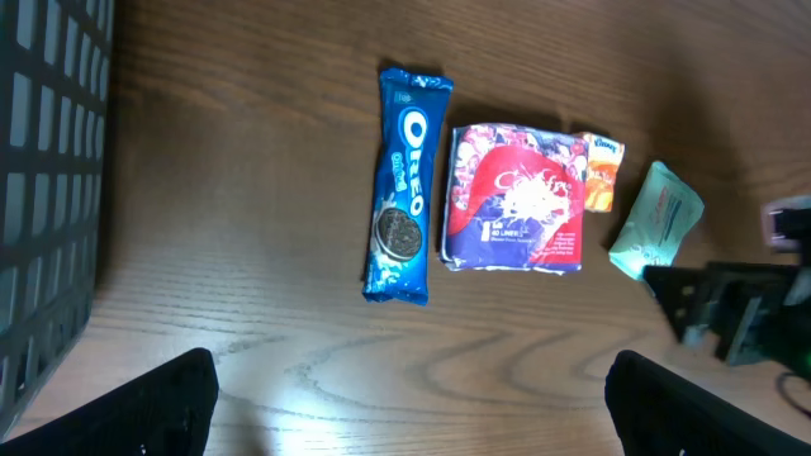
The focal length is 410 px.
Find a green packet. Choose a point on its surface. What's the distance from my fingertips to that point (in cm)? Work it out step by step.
Where the fingertips would meet: pixel (405, 374), depth: about 9.5 cm
Green packet: pixel (668, 207), depth: about 43.6 cm
Forward = object depth - fingertip depth = 43.6 - 9.5 = 34.1 cm
Right of the fingertips: about 27.8 cm
Down from the fingertips: about -5.7 cm
Straight-line distance = sqrt(forward^2 + right^2 + down^2) = sqrt(34.1^2 + 27.8^2 + (-5.7)^2) = 44.4 cm
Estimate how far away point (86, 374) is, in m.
0.307
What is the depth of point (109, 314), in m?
0.308
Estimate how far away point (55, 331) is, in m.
0.216
